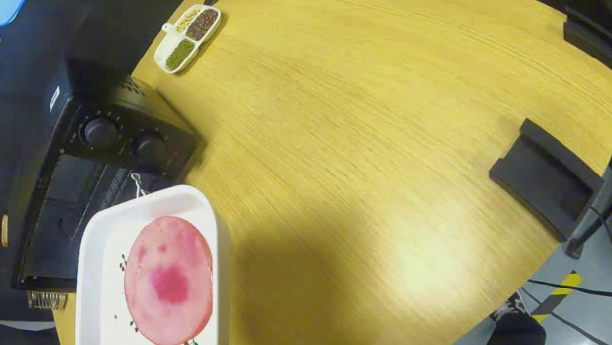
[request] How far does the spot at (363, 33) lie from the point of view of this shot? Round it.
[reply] 32cm
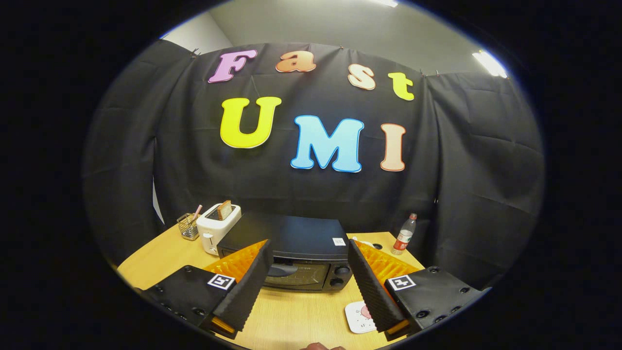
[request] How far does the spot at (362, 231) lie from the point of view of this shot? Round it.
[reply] 81cm
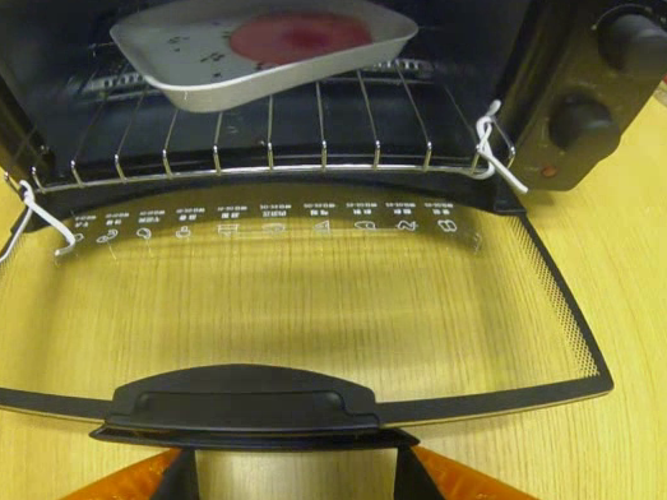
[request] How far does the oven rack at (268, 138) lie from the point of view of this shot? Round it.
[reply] 19cm
